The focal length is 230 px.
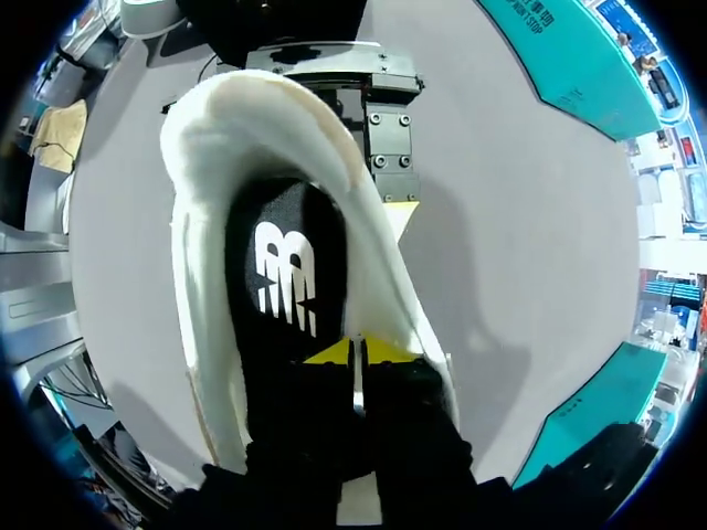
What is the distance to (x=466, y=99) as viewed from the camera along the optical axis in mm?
157

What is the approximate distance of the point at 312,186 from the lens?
106 mm

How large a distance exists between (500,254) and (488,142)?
95 millimetres

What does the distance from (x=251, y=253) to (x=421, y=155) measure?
0.130 meters

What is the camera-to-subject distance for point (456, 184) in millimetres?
158

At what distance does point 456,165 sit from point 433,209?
0.138 ft

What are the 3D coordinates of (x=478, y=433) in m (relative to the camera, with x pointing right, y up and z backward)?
(0.127, -0.189, -0.169)

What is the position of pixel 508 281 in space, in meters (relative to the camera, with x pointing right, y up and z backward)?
(0.124, -0.022, -0.164)

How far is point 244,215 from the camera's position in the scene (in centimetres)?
9.9

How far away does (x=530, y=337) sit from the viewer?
170mm

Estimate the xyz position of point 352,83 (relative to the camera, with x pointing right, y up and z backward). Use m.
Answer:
(-0.003, 0.079, -0.087)

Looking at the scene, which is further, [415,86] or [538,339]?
[538,339]

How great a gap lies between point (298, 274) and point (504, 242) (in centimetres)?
15.7

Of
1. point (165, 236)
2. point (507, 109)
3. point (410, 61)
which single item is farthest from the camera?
point (507, 109)

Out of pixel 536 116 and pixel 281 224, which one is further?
pixel 536 116

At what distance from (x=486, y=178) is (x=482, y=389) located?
0.184 meters

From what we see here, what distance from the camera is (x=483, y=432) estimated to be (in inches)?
6.67

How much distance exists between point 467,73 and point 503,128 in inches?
2.59

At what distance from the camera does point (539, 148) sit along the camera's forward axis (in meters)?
0.166

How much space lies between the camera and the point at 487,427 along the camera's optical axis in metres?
0.170

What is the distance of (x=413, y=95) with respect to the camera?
8.6cm

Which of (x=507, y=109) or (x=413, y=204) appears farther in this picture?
(x=507, y=109)

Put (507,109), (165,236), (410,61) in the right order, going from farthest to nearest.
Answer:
(507,109), (165,236), (410,61)
